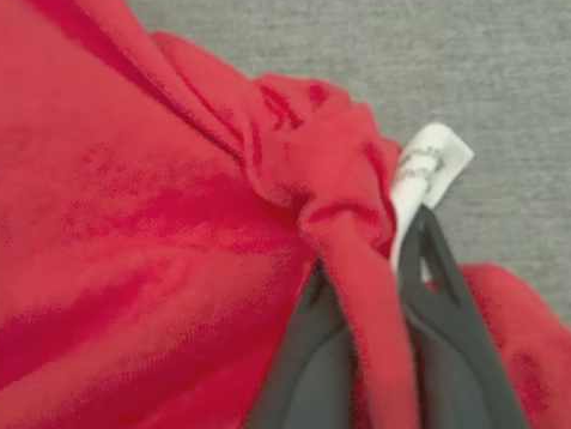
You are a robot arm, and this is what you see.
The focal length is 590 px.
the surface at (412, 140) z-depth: 11 centimeters
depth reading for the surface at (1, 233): 10 centimeters
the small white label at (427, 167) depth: 10 centimeters
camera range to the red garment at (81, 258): 10 centimeters
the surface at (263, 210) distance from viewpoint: 10 centimeters
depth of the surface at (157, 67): 11 centimeters
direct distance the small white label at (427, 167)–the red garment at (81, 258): 6 centimeters
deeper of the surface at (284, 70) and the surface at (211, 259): the surface at (284, 70)
